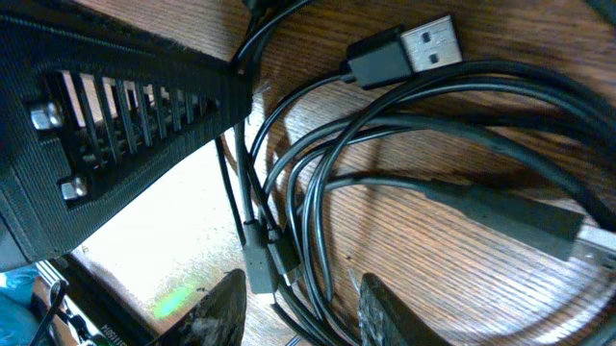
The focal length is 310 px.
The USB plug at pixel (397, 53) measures 1.4 cm across.
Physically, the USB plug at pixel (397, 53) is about 3.3 cm in length.
